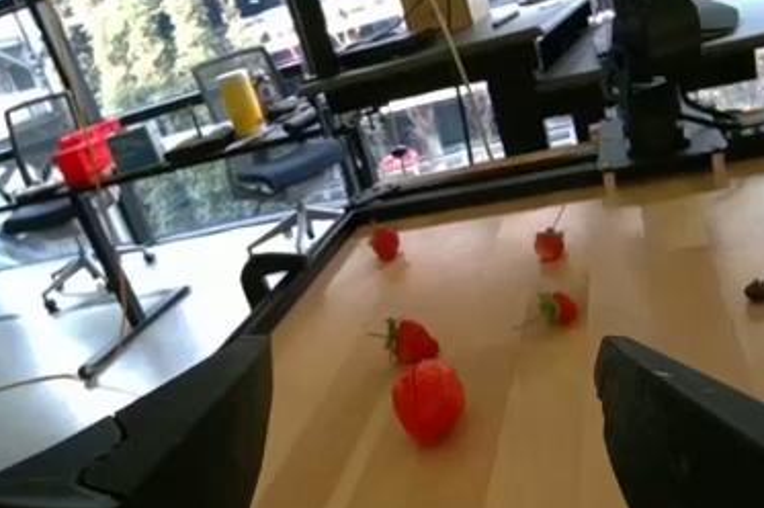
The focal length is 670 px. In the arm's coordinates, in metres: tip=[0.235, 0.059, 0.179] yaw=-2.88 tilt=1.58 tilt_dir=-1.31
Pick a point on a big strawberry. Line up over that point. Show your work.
Big strawberry: pixel (429, 388)
Spot straight below the gripper: below the image
Gap right in the image ≈ -0.023 m
Gap up in the image ≈ 0.257 m
Image right, in the arm's axes = (cos(yaw), sin(yaw)) = (cos(-2.88), sin(-2.88)) = (-0.966, -0.259)
Image up, in the arm's axes = (-sin(yaw), cos(yaw)) = (0.259, -0.966)
Move = gap right × image right + gap up × image up = -0.023 × (-0.966, -0.259) + 0.257 × (0.259, -0.966) = (0.089, -0.242) m
Target = tip + move = (0.235, 0.059) + (0.089, -0.242) = (0.324, -0.183) m
Distance to move = √(0.089² + (-0.242)²) = 0.258 m
Lined up before the move (within 0.02 m)? 0.258 ≥ 0.02, so no
